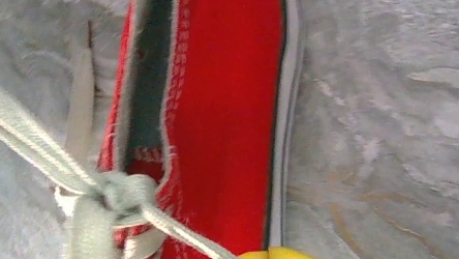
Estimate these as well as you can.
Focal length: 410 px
To slide the knot at (x=127, y=192) to the horizontal centre of the photo, which way should it move, right or left?
right
Looking at a see-through print of this image from behind, is the red shoe at (x=203, y=109) to the right or left of the knot at (x=127, y=192)?
left
